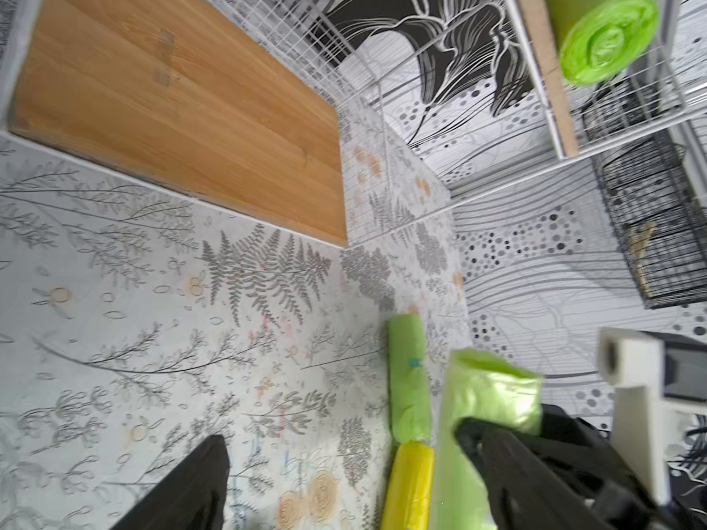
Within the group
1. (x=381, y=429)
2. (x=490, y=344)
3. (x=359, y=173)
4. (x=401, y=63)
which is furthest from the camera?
(x=490, y=344)

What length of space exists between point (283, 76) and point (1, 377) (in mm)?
344

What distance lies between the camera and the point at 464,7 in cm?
47.2

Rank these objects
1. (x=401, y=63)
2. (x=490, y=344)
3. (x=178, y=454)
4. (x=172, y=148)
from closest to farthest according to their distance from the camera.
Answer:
(x=178, y=454) → (x=172, y=148) → (x=401, y=63) → (x=490, y=344)

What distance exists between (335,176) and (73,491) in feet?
1.130

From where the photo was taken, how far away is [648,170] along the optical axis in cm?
58.6

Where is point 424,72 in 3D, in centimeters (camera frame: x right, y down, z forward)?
(12.5, -31.9, 56.2)

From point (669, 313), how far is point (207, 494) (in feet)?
2.598

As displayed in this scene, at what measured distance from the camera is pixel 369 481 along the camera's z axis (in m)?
0.345

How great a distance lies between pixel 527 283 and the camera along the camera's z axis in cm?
74.0

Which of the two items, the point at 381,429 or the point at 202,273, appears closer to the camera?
the point at 202,273

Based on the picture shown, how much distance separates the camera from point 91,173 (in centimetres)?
20.6

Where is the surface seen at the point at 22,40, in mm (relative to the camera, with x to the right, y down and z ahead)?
(-193, -123, 184)

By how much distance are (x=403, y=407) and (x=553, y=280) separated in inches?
20.46

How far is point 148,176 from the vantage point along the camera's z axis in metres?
0.224

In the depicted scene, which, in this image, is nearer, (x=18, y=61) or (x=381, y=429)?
(x=18, y=61)

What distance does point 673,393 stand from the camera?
174 mm

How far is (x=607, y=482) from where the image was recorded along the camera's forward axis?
165 millimetres

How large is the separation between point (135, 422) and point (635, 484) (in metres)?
0.291

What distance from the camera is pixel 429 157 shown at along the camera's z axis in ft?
2.527

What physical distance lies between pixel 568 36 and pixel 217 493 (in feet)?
0.816

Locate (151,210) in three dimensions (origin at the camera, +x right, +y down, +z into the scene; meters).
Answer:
(-0.147, -0.037, 0.230)

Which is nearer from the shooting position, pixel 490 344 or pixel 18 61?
pixel 18 61
